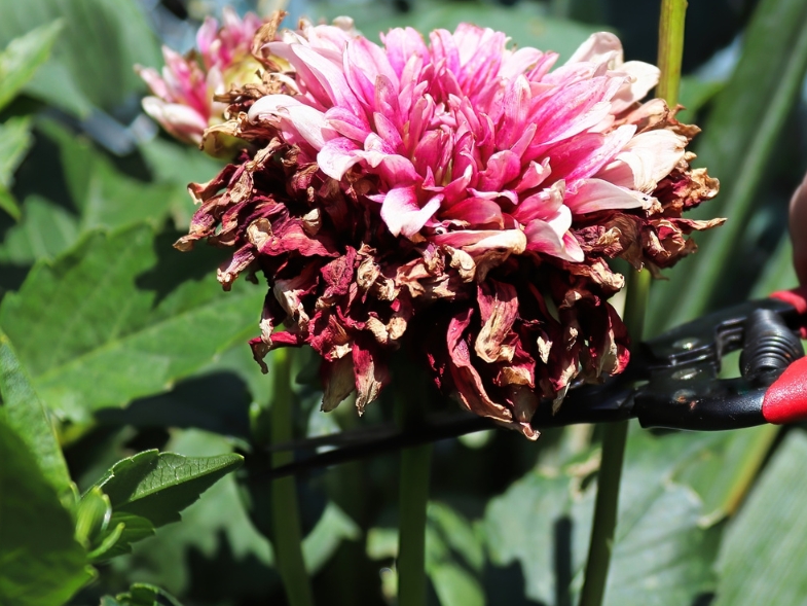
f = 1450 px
What's the overall length of the pink and white dahlia flower near (449, 206)? Answer: 84 millimetres.
Based on this photo, what's the distance between the green stem near (633, 315) and the pink and white dahlia flower near (449, 206)? Answer: 54 millimetres.
What distance separates the green stem near (633, 315) from the camera? Answer: 272 millimetres.
What's the distance to the pink and white dahlia flower near (449, 206) from the camera position? Answer: 230 millimetres.
